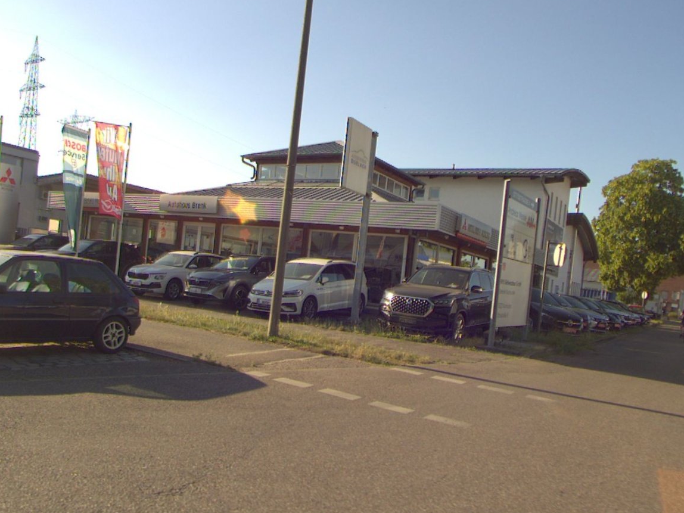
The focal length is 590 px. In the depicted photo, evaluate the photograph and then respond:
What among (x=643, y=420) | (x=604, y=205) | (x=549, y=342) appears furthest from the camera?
(x=604, y=205)

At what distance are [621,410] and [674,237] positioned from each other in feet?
179

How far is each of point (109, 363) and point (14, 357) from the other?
1.20 meters

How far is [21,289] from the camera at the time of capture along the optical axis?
832cm

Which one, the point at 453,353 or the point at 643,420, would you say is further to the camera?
the point at 453,353

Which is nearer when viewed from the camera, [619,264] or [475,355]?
[475,355]

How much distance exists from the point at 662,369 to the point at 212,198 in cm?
1919

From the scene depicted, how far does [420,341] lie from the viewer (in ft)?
42.9

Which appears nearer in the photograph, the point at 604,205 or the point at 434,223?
the point at 434,223

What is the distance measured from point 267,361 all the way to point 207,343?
1716mm

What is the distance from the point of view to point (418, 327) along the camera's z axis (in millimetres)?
13492

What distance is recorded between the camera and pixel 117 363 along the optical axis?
7889 millimetres

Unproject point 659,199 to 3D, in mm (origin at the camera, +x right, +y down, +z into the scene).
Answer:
(29171, -4952, 55287)

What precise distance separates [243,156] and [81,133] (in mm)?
9987

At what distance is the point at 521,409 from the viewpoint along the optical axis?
7.37 meters

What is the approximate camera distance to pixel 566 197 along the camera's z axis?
39.5 m

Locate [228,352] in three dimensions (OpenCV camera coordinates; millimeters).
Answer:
(-1841, 1490, 9379)

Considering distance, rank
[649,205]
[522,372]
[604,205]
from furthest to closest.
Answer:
[604,205], [649,205], [522,372]

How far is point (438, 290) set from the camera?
45.3 feet

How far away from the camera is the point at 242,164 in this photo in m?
29.2

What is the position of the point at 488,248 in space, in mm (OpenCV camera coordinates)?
(5367, -266, 21804)

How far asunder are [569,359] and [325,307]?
6.39 m

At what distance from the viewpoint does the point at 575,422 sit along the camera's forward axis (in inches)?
280
